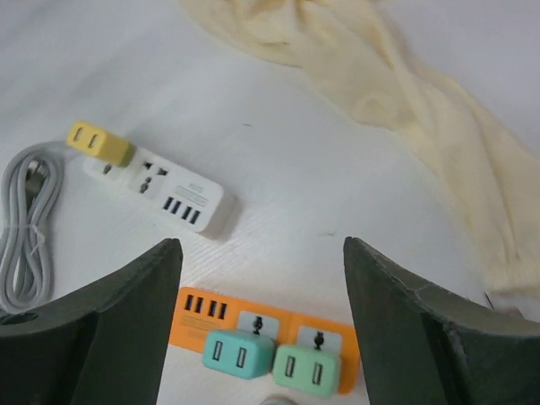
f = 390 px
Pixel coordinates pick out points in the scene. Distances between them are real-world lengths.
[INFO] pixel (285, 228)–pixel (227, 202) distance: 5.8 centimeters
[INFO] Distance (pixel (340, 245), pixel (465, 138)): 13.0 centimeters
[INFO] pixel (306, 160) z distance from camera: 36.7 centimeters
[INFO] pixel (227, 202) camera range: 35.6 centimeters
